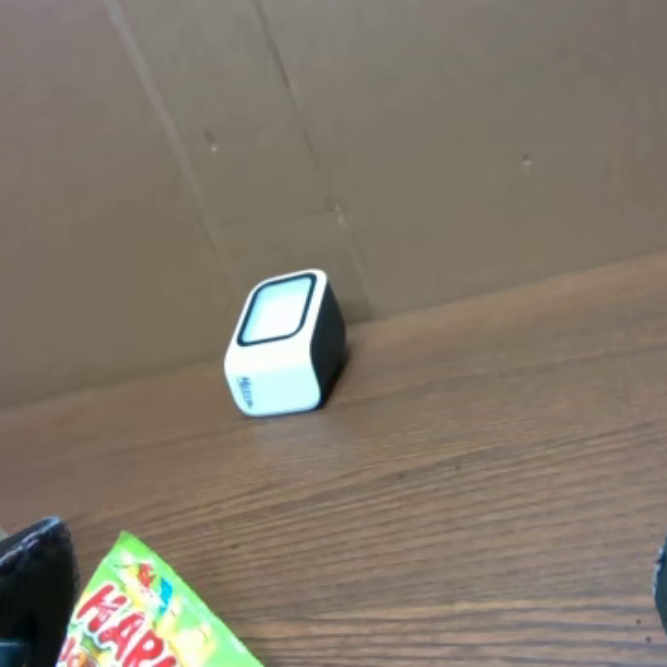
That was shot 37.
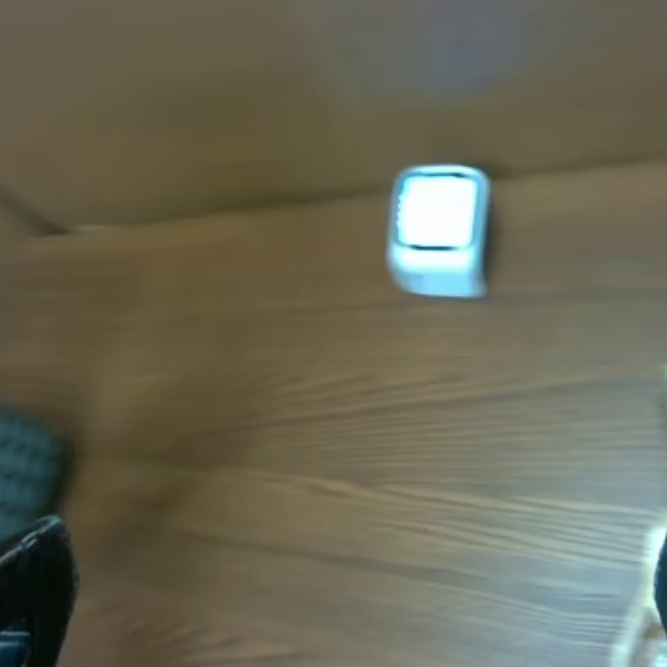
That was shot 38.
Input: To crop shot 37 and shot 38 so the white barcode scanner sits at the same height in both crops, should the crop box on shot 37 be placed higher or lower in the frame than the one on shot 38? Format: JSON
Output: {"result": "lower"}
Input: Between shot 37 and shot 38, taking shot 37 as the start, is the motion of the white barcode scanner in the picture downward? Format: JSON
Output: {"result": "no"}
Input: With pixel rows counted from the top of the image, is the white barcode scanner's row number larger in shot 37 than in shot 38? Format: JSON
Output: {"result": "yes"}
